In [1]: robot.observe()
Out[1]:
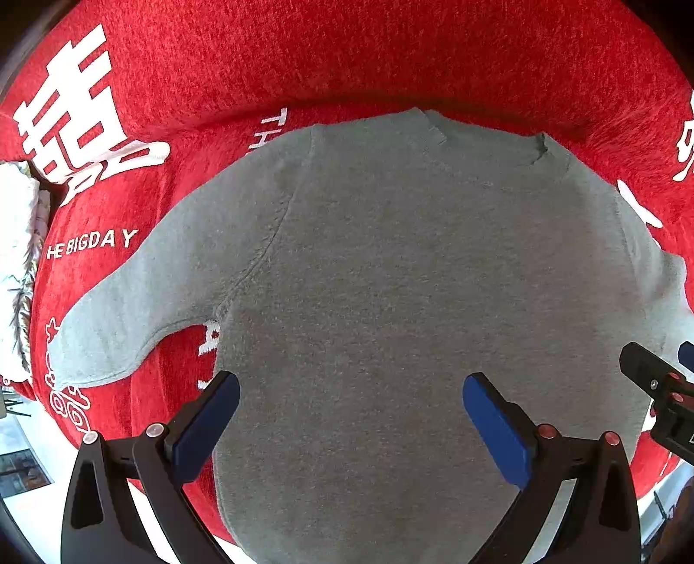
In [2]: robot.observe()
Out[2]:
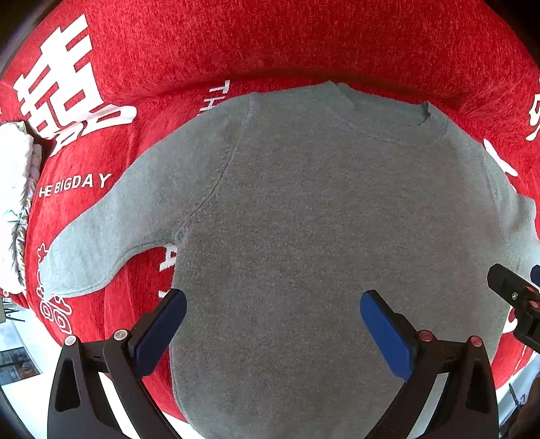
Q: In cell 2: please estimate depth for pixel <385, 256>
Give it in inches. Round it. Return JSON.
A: {"answer_in": 6}
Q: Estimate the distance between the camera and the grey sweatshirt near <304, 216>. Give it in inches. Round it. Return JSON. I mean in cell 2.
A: {"answer_in": 7}
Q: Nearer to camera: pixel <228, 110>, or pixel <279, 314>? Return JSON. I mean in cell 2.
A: {"answer": "pixel <279, 314>"}
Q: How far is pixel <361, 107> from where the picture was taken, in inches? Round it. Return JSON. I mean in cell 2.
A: {"answer_in": 8}
